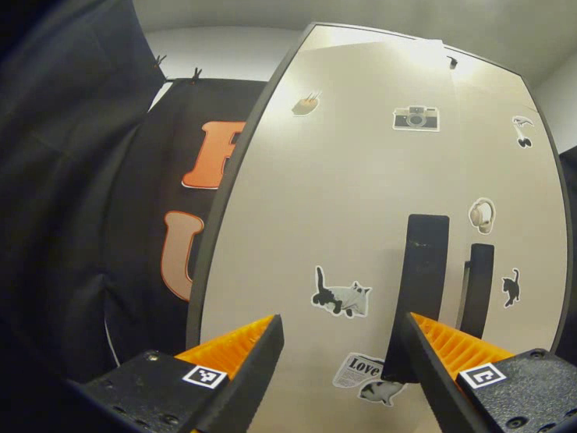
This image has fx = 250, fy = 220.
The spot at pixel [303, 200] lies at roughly 0.28 m from the camera.
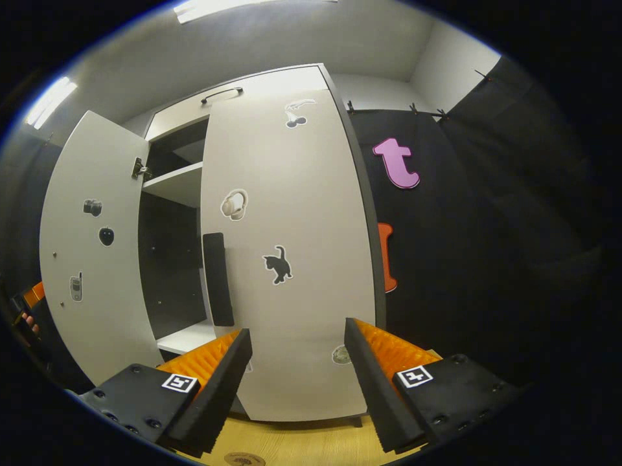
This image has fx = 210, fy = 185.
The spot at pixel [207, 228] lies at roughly 0.30 m from the camera.
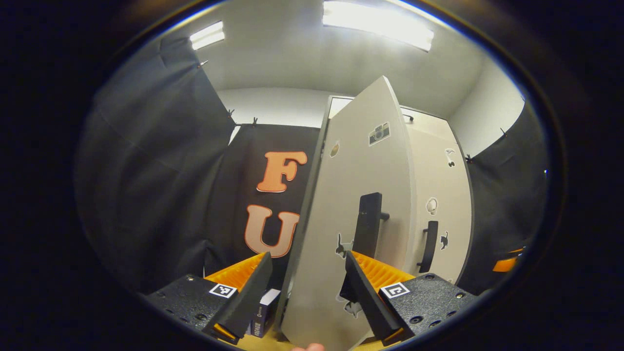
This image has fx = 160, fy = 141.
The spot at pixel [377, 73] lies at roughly 1.48 m from the camera.
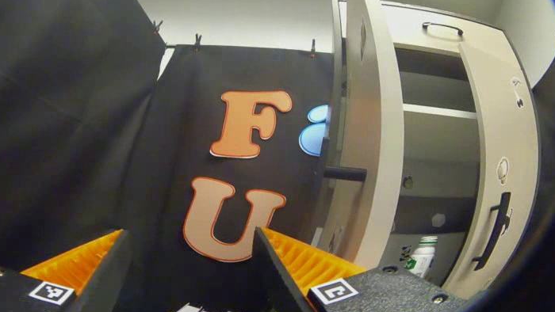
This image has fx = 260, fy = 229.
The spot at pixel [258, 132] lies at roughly 0.94 m from the camera.
